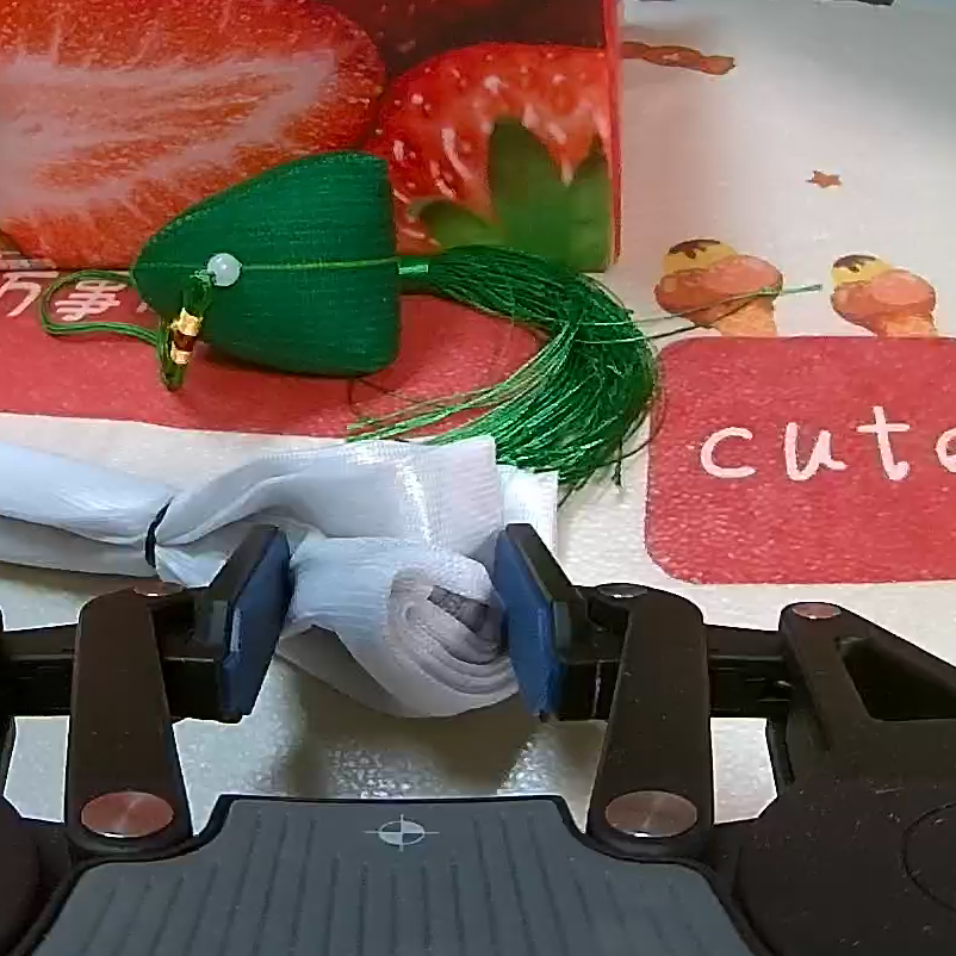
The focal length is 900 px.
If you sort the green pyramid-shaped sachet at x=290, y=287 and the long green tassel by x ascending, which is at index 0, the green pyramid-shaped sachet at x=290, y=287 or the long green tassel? the green pyramid-shaped sachet
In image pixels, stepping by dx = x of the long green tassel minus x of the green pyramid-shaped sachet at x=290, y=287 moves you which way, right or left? right
